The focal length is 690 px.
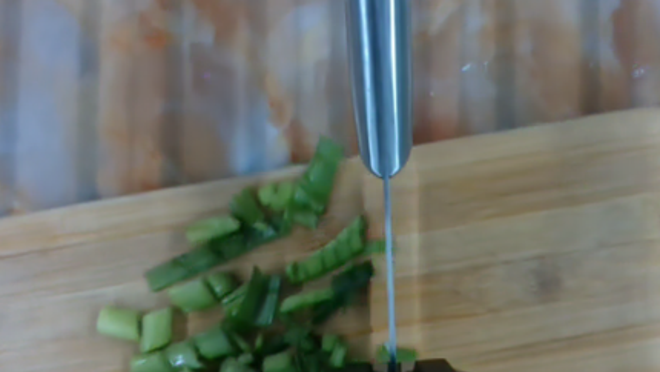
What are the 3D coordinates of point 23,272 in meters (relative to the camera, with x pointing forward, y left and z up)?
(0.331, 0.138, -0.039)

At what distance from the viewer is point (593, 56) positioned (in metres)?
0.322

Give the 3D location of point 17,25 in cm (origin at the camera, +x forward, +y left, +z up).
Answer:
(36.0, 15.2, 7.9)

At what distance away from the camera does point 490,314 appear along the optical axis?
303 mm

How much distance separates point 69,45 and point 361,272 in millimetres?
183

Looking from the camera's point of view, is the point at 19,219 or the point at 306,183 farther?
the point at 19,219

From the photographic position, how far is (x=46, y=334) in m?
0.327

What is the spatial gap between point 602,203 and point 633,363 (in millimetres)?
71

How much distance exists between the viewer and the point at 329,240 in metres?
0.315

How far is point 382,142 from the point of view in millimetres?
167

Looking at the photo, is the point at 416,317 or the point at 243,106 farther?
the point at 243,106

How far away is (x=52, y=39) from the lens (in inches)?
14.05

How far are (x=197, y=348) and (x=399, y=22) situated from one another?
197 millimetres

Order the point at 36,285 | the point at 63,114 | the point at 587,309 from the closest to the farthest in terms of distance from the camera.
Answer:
1. the point at 587,309
2. the point at 36,285
3. the point at 63,114

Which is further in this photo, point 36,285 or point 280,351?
point 36,285

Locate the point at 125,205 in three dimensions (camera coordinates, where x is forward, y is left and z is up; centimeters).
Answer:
(32.8, 9.3, -0.9)

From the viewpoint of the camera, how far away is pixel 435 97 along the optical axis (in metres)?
0.330

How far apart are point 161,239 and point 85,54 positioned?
0.102 meters

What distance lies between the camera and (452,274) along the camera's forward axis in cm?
30.7

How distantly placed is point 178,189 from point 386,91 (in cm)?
18.4

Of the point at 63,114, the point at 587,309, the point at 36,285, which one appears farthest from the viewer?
the point at 63,114

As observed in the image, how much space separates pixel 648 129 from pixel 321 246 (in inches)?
6.15

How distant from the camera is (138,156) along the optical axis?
1.137 feet
